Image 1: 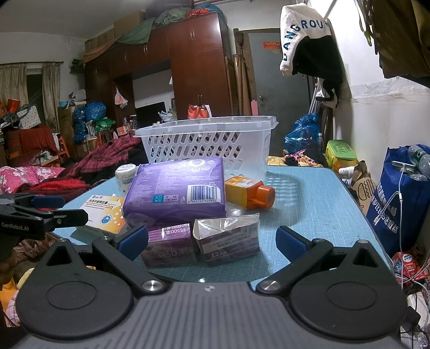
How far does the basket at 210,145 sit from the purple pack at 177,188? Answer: About 13.9 centimetres
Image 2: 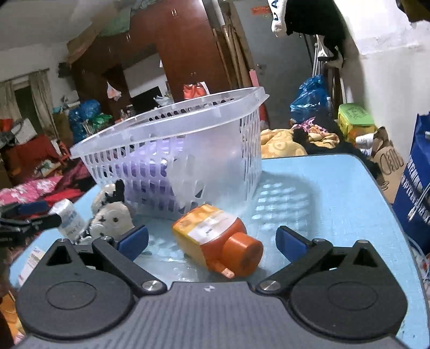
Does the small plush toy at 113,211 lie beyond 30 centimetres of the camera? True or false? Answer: False
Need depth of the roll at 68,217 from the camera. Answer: About 21.3 centimetres
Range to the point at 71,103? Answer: About 271.3 centimetres
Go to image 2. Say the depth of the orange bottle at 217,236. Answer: About 14.8 centimetres
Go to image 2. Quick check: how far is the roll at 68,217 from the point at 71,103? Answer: About 370.0 centimetres
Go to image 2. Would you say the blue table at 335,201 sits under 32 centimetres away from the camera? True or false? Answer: True
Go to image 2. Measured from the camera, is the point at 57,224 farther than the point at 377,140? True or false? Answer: False
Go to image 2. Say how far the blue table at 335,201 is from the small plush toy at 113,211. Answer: About 24.4 centimetres
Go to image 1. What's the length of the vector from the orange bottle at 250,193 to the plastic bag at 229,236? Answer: About 11.2 centimetres
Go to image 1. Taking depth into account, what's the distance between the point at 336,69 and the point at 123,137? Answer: About 171.6 centimetres
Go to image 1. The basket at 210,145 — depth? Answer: About 33.8 centimetres
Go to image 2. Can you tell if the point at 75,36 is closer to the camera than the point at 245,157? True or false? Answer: False
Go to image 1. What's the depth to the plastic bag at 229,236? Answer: About 18.6 centimetres
